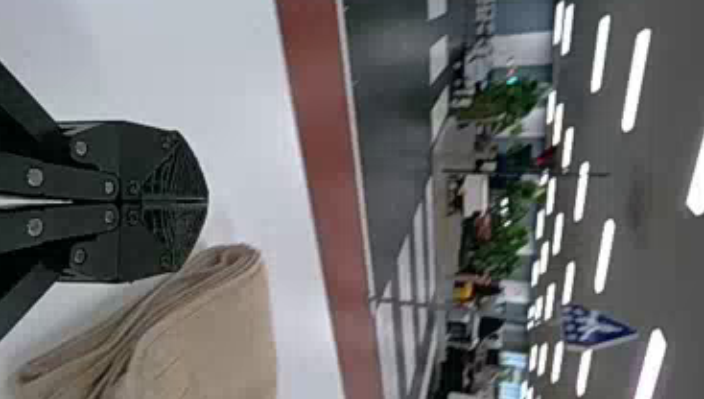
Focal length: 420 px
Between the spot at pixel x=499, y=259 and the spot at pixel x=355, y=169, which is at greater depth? the spot at pixel x=499, y=259
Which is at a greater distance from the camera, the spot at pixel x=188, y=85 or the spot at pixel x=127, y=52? the spot at pixel x=188, y=85
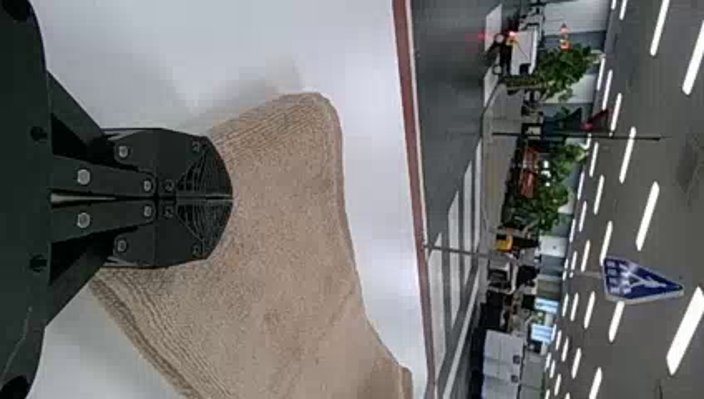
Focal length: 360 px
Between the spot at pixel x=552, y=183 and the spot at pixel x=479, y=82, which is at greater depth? the spot at pixel x=552, y=183
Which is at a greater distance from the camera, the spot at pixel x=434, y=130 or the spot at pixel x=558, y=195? the spot at pixel x=558, y=195
